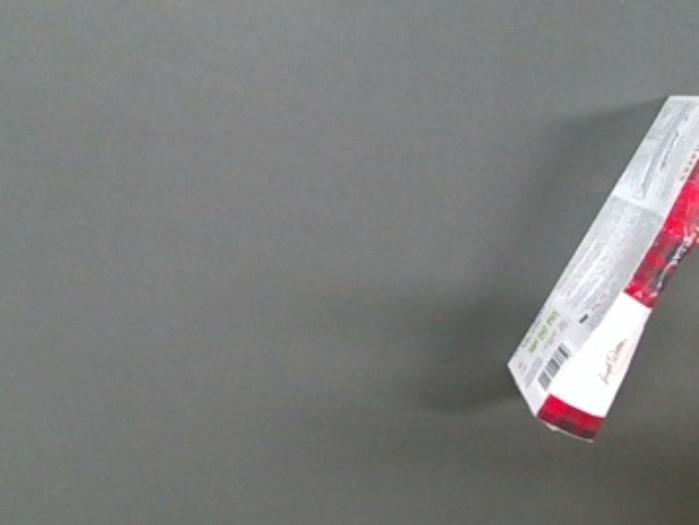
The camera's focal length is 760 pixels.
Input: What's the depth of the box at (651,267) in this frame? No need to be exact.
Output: The box at (651,267) appears at a camera distance of 43 cm.
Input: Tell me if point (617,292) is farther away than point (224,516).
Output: No.
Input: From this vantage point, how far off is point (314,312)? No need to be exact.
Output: From the lens, point (314,312) is about 54 cm away.
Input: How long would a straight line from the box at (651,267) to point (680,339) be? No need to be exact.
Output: Point (680,339) lies at a distance from the box at (651,267) of about 15 cm.
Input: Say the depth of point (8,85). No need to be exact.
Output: In this image, the depth of point (8,85) is roughly 51 cm.
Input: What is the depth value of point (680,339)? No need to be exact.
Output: Looking through the camera, point (680,339) is about 55 cm away.
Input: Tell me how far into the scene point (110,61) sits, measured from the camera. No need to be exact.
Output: The z-distance from the camera to point (110,61) is 51 cm.
